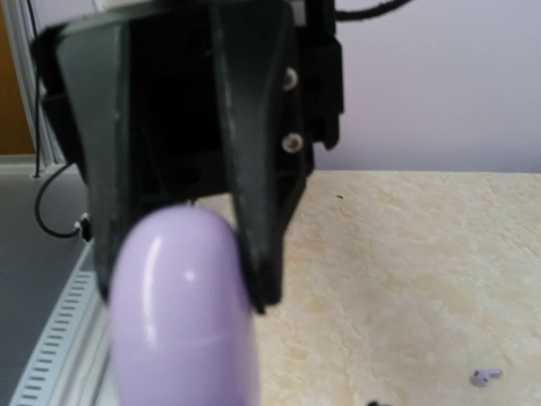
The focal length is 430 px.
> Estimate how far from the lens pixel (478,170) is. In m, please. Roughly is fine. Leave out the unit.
0.80
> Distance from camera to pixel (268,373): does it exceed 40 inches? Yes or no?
no
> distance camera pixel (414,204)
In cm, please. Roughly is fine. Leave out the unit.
65
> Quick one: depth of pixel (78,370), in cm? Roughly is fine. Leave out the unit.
39
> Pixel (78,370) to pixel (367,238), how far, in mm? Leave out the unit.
390
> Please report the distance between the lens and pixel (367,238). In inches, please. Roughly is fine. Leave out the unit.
23
